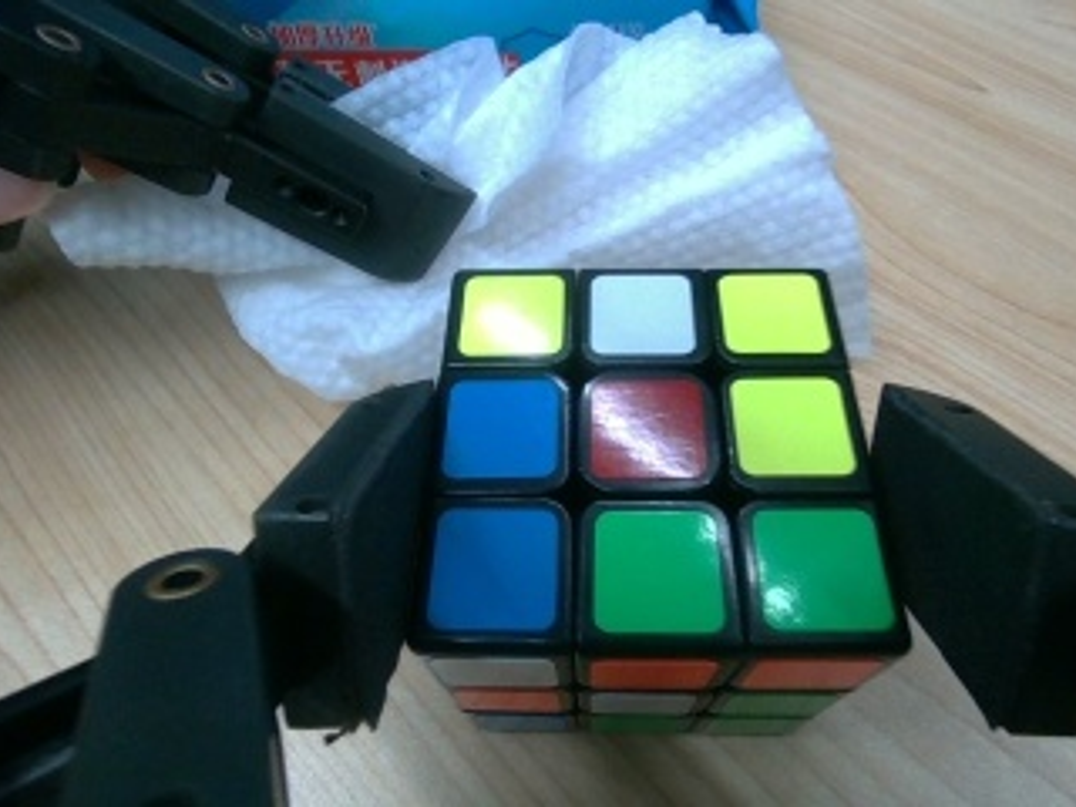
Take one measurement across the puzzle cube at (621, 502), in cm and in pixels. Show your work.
True span ≈ 4.6 cm
Edge pixels: (438, 502), (869, 502)
Span in pixels = 869 - 438 = 431 px
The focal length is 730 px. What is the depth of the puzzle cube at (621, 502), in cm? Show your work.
Distance from the camera = focal length * true span / span in pixels = 730 * 4.6 / 431 = 7.8 cm
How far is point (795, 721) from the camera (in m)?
0.115
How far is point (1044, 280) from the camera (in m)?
0.179
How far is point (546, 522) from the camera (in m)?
0.077
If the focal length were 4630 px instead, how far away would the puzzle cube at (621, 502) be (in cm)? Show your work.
Distance from the camera = focal length * true span / span in pixels = 4630 * 4.6 / 431 = 49.4 cm
